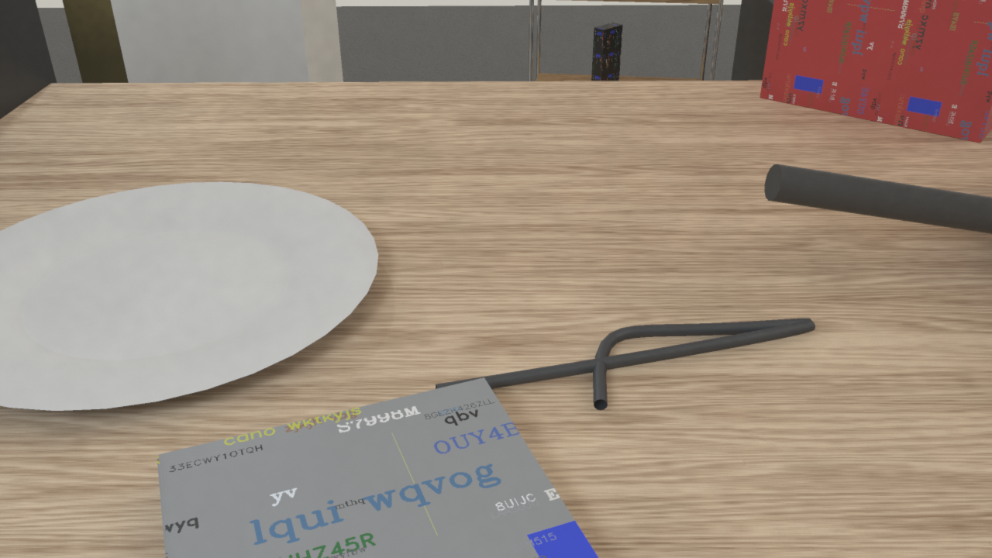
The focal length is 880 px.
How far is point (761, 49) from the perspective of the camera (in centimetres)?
255.3

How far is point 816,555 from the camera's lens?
1.171 ft

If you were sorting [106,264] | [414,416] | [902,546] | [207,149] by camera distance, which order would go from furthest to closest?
[207,149], [106,264], [414,416], [902,546]

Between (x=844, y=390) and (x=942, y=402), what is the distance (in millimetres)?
46

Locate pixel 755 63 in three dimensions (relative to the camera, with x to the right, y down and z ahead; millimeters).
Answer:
(767, -638, 2615)

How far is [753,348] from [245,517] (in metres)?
0.280

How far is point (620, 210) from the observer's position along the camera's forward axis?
0.634m

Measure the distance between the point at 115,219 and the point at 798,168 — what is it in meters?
0.445

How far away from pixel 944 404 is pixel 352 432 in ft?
0.955

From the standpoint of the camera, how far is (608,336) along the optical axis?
48.2 centimetres

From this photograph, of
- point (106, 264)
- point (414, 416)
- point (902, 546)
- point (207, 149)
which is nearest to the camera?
point (902, 546)

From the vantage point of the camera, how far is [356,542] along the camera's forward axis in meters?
0.340

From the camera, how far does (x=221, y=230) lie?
601mm

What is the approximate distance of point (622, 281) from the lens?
547 mm

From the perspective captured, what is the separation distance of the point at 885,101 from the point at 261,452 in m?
0.635

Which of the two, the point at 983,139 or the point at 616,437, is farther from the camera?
the point at 983,139

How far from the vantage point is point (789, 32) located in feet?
2.639

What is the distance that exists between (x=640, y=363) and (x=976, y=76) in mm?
459

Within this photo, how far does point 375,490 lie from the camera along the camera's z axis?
36.4cm

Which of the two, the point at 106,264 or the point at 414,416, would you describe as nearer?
the point at 414,416

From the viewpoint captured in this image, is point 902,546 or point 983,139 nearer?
point 902,546

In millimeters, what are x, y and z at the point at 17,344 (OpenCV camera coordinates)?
(-259, 35, 478)

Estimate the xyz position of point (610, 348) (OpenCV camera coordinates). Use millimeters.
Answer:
(62, 37, 476)
